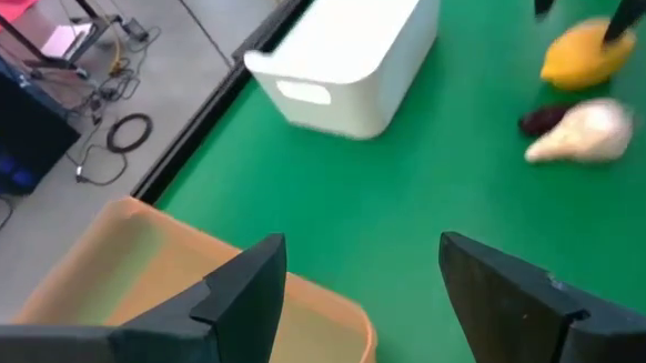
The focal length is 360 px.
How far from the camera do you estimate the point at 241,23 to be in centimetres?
230.9

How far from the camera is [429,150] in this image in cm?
32.4

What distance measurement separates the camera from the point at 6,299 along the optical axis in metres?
1.595

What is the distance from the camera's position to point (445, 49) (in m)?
0.392

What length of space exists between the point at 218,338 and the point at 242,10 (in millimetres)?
2667

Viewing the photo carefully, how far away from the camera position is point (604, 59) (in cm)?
28.3

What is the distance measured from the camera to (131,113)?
83.90 inches

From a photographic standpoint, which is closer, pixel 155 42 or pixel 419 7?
pixel 419 7

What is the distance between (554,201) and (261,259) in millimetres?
259

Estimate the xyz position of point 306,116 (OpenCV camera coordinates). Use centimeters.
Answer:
(-1.6, -6.5, 36.2)

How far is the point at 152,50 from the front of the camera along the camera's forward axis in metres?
2.487

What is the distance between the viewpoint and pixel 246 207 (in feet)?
1.155

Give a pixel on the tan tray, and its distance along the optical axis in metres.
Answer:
[137, 278], 0.333 metres

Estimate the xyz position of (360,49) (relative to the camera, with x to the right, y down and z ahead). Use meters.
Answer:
(0.044, -0.154, 0.423)

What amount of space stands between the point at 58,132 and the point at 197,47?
95.3cm

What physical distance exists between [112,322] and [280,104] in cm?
25.4

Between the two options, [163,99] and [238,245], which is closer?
[238,245]

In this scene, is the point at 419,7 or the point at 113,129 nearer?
the point at 419,7
